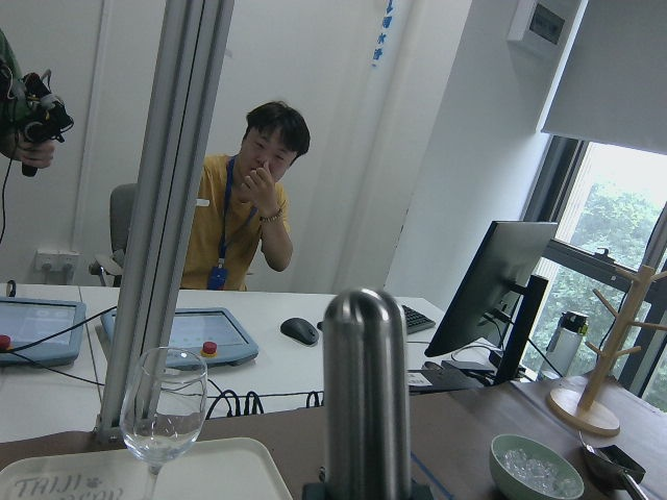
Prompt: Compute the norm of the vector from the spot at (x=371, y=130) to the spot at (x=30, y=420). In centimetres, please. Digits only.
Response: 214.6

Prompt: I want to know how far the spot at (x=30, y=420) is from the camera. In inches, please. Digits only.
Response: 29.6

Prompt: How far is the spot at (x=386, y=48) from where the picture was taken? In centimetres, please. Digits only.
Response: 243.0

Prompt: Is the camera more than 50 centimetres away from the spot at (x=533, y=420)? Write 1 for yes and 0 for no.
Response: 1

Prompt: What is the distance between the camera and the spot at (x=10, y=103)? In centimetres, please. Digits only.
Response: 102.9

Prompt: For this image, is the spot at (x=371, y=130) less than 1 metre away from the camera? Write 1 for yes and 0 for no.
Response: 0

